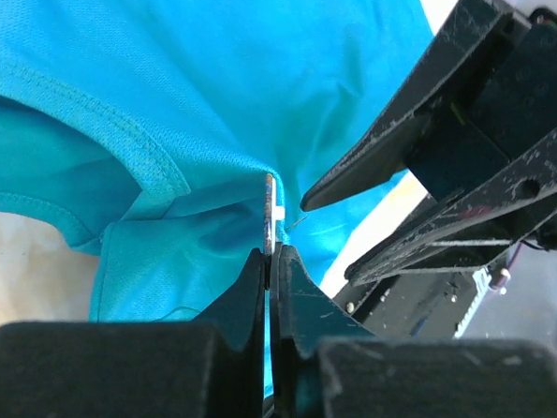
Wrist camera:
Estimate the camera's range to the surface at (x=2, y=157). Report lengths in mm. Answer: The depth is 191 millimetres.
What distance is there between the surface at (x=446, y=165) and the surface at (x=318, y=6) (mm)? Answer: ~217 millimetres
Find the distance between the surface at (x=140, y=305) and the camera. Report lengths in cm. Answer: 20.6 centimetres, roughly.
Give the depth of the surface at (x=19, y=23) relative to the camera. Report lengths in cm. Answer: The depth is 16.4 centimetres.
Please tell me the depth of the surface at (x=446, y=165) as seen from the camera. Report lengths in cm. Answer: I'd estimate 21.4 centimetres.
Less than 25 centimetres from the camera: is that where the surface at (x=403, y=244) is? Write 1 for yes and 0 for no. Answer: 1
